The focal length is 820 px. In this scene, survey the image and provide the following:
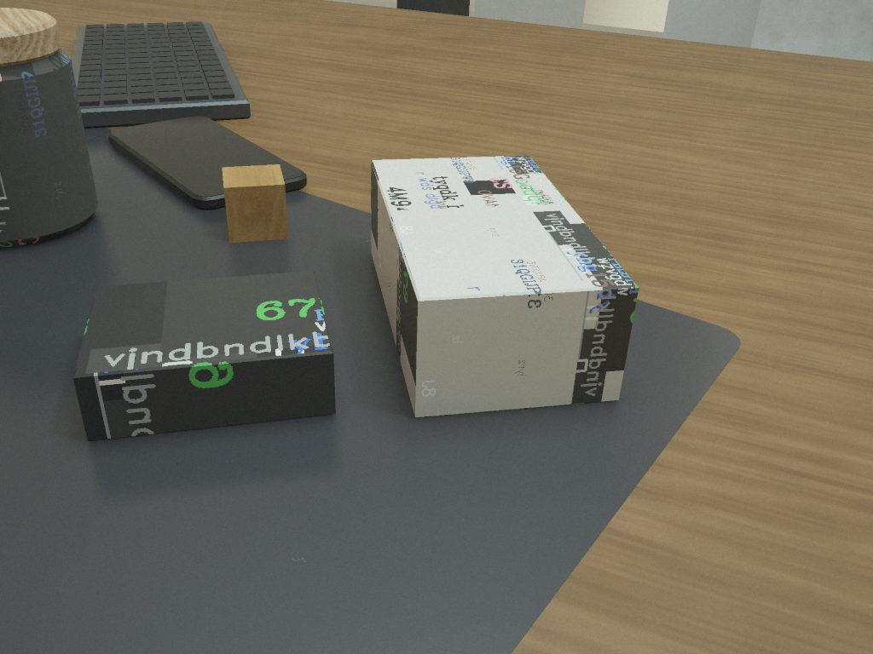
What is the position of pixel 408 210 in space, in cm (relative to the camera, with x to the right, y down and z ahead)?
(-1.2, -4.9, 34.6)

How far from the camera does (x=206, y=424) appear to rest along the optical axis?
11.62 inches

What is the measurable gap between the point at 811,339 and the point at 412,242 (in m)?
0.187

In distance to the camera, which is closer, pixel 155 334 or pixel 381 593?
pixel 381 593

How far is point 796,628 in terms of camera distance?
229mm

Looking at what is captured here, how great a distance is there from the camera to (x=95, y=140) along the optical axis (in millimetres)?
565

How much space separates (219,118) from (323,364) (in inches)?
14.91

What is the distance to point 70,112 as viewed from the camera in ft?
1.352

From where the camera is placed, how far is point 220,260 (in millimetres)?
414

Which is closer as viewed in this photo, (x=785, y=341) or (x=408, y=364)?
(x=408, y=364)

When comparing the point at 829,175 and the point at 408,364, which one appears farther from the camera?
the point at 829,175

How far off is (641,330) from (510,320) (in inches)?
3.96

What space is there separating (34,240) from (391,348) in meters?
0.206

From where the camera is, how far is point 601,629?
0.227 meters

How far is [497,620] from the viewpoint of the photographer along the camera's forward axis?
0.748ft

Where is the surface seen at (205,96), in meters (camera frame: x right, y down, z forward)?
(-0.171, -0.171, 0.608)

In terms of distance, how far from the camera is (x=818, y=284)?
0.412 metres
